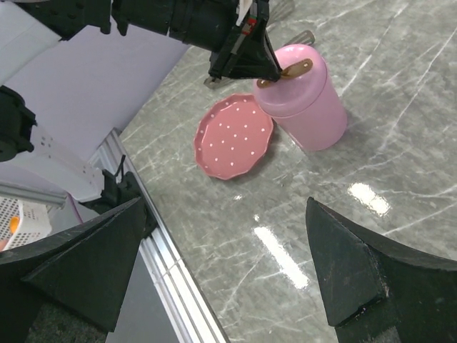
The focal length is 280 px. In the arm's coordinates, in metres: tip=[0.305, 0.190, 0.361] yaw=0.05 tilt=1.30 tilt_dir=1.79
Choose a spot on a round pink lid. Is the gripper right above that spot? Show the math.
Round pink lid: pixel (286, 98)
Where the gripper would land: (351, 255)
Error right in the image ≈ -0.025 m
Error up in the image ≈ 0.193 m
Image right, in the arm's axes = (cos(yaw), sin(yaw)) = (cos(0.05), sin(0.05)) = (0.999, 0.050)
Image up, in the arm's axes = (-sin(yaw), cos(yaw)) = (-0.050, 0.999)
Move = error right × image right + error up × image up = -0.025 × (0.999, 0.050) + 0.193 × (-0.050, 0.999) = (-0.035, 0.192) m
Target = tip + move = (0.305, 0.190) + (-0.035, 0.192) = (0.270, 0.382) m
Length of the move = √((-0.035)² + 0.192²) = 0.195 m
Lined up (within 0.02 m)? 0.195 ≥ 0.02, so no
